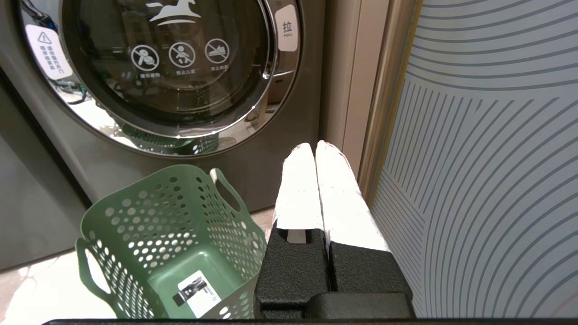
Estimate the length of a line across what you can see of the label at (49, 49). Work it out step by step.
Real span ≈ 5.0 cm
Endpoints: (35, 56), (60, 45)
Span in the image = √((60 - 35)² + (56 - 45)²) = 27 px
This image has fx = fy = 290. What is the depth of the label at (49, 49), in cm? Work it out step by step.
Depth = focal length · real span / span in the image = 290 · 5.0 / 27 = 53.7 cm
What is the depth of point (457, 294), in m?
0.386
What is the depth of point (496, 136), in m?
0.285
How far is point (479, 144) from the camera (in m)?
0.308
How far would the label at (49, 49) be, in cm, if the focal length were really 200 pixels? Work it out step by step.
Depth = focal length · real span / span in the image = 200 · 5.0 / 27 = 37.0 cm
